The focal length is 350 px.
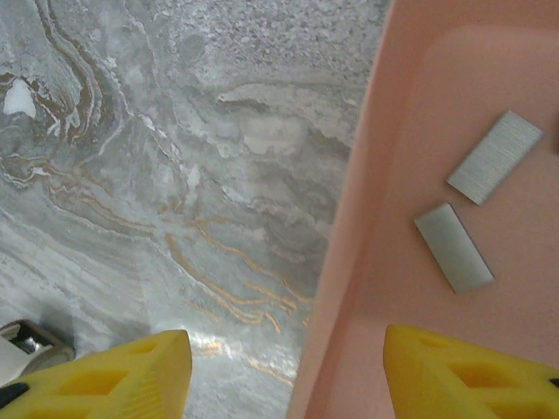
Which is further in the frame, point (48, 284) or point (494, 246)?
point (48, 284)

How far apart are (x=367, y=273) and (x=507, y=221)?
0.046 metres

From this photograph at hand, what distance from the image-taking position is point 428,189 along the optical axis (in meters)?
0.113

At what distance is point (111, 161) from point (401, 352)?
138mm

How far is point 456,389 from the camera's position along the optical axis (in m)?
0.060

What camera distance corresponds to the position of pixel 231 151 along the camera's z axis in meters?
0.137

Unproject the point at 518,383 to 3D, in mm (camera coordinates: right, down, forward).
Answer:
(43, 32, 62)

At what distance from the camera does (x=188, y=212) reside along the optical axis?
145 millimetres

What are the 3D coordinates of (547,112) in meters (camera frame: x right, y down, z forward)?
(0.080, -0.029, 0.102)

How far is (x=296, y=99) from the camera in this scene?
12.8 cm

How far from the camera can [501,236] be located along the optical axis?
0.352 ft

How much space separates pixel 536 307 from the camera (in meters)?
0.105

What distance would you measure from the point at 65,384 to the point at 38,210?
0.134 meters

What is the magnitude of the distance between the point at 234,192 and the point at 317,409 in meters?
0.085

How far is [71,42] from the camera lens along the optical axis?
0.160m

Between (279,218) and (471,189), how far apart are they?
6.5 cm

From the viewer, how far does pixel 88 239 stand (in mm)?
162

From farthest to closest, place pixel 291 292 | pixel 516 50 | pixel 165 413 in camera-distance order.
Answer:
pixel 291 292 > pixel 516 50 > pixel 165 413

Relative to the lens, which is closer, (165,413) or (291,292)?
(165,413)

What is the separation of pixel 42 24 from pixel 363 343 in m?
0.199

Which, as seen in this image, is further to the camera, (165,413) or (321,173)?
(321,173)

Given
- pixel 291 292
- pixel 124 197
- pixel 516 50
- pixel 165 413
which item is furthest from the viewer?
pixel 124 197

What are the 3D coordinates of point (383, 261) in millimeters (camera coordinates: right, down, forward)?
(35, 18, 119)
